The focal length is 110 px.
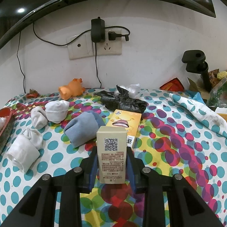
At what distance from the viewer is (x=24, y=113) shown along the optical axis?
27.5cm

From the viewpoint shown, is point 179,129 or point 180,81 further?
point 180,81

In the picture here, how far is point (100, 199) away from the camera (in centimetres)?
10.3

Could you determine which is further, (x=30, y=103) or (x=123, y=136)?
(x=30, y=103)

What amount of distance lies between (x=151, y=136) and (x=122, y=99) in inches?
3.85

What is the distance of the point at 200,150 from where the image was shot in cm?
14.2

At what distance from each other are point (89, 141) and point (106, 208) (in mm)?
116

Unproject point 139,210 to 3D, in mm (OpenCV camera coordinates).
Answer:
(33, 116, 87)

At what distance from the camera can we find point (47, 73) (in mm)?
336

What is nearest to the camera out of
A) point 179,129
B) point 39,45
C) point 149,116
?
point 179,129

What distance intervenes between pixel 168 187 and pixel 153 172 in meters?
0.017

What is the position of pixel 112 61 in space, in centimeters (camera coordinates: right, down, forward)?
(-0.2, -16.1, 30.9)

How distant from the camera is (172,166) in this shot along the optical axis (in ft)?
0.427

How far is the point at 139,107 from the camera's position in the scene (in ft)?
0.681

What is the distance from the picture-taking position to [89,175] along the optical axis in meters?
0.067

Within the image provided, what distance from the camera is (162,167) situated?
0.132 m

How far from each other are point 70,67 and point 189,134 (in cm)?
39.2

